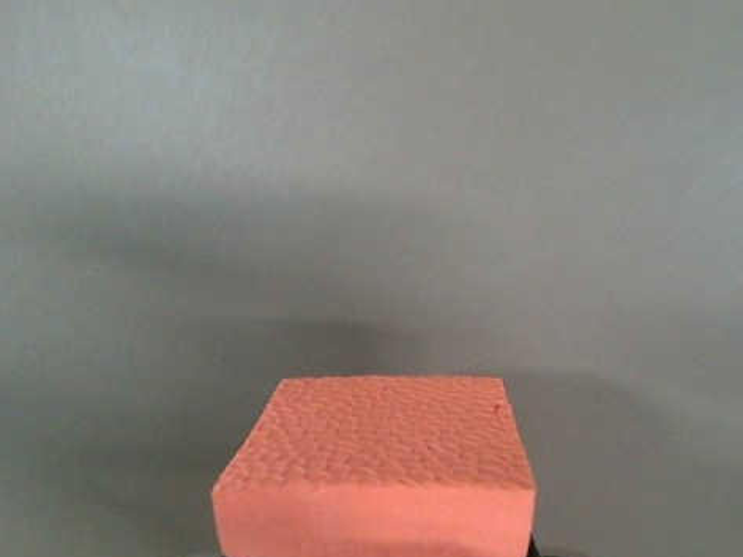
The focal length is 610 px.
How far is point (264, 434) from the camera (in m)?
0.141
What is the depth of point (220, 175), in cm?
25.2
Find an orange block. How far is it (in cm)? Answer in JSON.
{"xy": [376, 496], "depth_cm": 12.1}
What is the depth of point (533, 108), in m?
0.229
